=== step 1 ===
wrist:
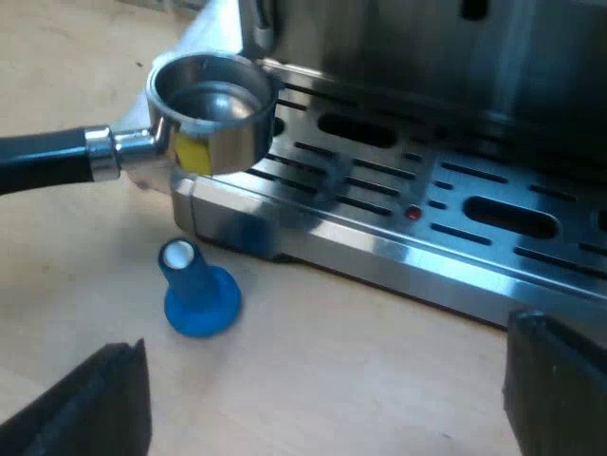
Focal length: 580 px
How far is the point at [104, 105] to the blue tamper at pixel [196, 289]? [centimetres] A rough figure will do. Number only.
23
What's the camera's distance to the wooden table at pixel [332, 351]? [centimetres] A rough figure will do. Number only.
37
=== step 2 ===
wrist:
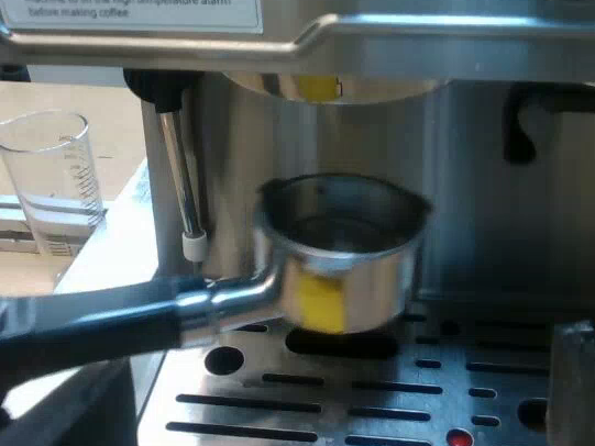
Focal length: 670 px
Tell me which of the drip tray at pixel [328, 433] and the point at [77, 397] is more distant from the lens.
drip tray at pixel [328, 433]
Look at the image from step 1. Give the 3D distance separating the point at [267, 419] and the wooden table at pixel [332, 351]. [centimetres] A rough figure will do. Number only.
6
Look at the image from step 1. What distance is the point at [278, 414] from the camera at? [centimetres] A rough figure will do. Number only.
35
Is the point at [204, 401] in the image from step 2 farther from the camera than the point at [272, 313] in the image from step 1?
no
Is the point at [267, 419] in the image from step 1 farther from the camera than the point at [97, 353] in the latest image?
yes
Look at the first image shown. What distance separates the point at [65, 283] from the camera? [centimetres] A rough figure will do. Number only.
41
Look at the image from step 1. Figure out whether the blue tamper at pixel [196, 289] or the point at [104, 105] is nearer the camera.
blue tamper at pixel [196, 289]
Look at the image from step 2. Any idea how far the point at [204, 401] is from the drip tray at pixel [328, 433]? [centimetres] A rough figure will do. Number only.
6
